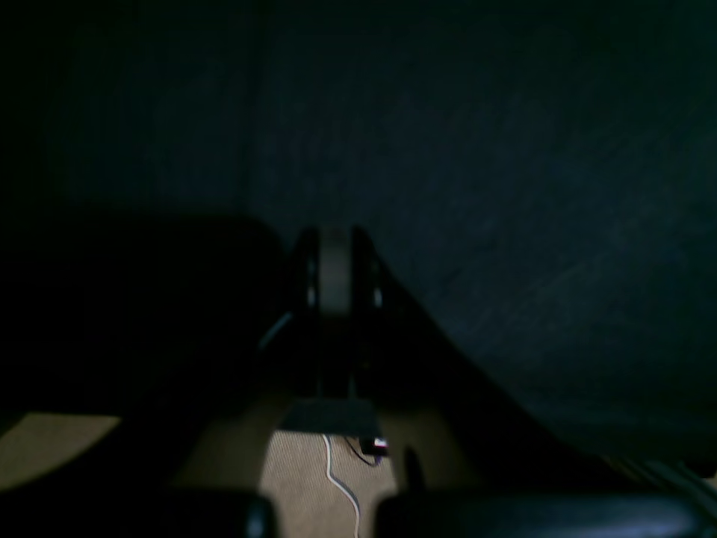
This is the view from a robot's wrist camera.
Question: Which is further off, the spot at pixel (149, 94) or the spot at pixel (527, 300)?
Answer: spot at pixel (527, 300)

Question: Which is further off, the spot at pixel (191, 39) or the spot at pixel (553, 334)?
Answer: spot at pixel (553, 334)

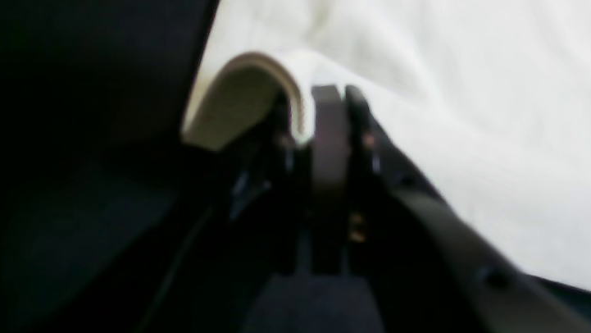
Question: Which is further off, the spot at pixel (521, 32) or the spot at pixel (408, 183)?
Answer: spot at pixel (521, 32)

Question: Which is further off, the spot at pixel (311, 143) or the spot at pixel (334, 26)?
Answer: spot at pixel (334, 26)

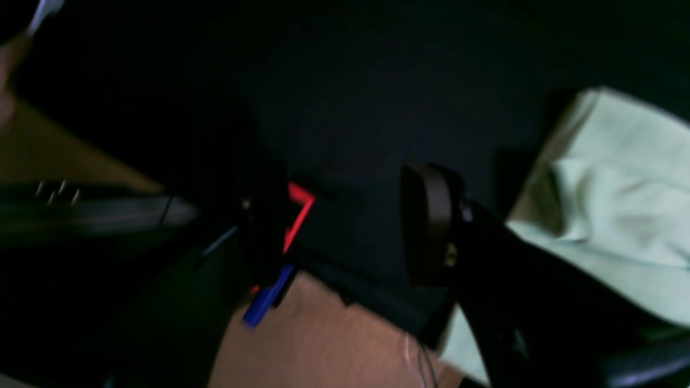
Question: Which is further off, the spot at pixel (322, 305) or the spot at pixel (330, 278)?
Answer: spot at pixel (322, 305)

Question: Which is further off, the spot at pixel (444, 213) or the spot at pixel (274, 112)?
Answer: spot at pixel (274, 112)

